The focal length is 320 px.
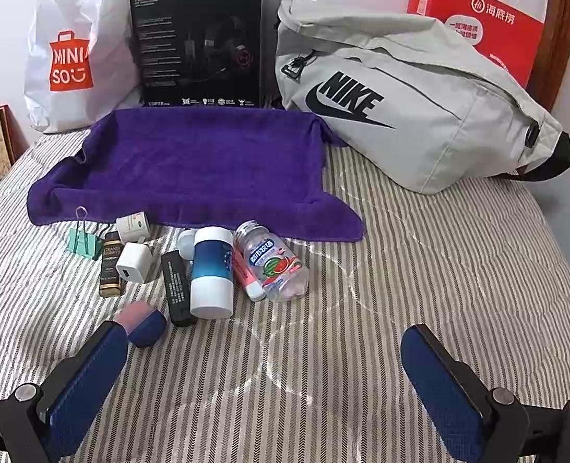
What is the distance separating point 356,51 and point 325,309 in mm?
339

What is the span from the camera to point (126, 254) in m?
0.275

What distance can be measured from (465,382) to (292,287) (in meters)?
0.200

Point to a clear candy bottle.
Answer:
[271, 266]

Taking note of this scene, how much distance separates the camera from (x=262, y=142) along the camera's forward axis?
44.5 centimetres

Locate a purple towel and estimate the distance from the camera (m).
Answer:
(195,166), 0.400 m

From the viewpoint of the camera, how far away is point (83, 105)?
0.428 meters

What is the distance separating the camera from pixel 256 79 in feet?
1.559

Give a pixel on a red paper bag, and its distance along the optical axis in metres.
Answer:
(477, 24), 0.354 metres

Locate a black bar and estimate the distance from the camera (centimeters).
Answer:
(177, 288), 27.1 centimeters

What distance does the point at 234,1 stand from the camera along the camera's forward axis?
37.8 centimetres

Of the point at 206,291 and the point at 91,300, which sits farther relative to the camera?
the point at 91,300

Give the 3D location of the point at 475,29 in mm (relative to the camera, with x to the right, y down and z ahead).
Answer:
(301, -311, 360)

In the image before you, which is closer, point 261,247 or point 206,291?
point 206,291

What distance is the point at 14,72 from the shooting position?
50.8cm

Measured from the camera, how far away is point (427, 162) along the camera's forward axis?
1.159 feet

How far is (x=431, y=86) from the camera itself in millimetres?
316

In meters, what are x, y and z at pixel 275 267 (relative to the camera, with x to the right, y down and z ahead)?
(-0.008, 0.030, 0.265)

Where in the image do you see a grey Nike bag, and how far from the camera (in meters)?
[410, 107], 0.334 meters

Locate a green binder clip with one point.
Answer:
[84, 243]

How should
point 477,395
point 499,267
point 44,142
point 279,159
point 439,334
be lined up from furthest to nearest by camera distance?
1. point 44,142
2. point 279,159
3. point 499,267
4. point 439,334
5. point 477,395

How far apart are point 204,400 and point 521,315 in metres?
0.328

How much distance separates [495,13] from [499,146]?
0.841ft
